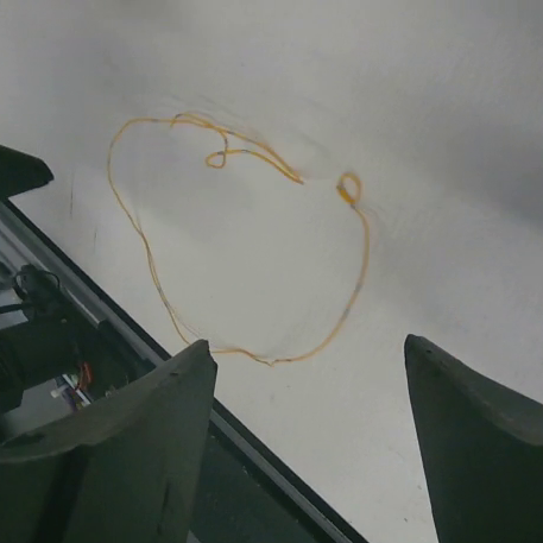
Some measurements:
Q1. By how much, and which way, is the black strip at 263,481 off to the side of the gripper?
(a) right 3 cm
(b) left 3 cm
A1. (b)

